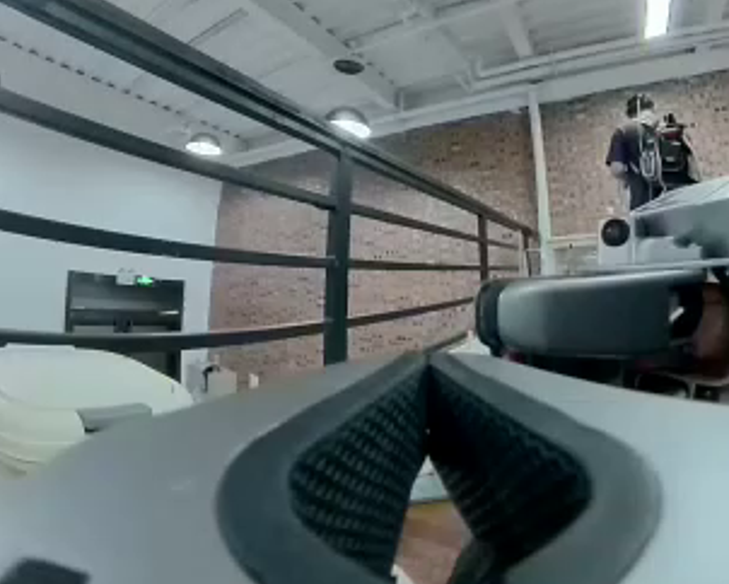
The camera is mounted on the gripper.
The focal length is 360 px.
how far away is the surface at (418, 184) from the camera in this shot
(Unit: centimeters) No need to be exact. Estimated at 174 cm.
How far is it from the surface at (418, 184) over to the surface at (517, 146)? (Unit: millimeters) Estimated: 3200 mm.
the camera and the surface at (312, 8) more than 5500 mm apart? no
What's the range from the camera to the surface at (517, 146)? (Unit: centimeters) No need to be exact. Close to 413 cm.
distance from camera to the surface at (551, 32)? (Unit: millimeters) It's about 3081 mm away.
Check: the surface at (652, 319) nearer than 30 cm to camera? yes
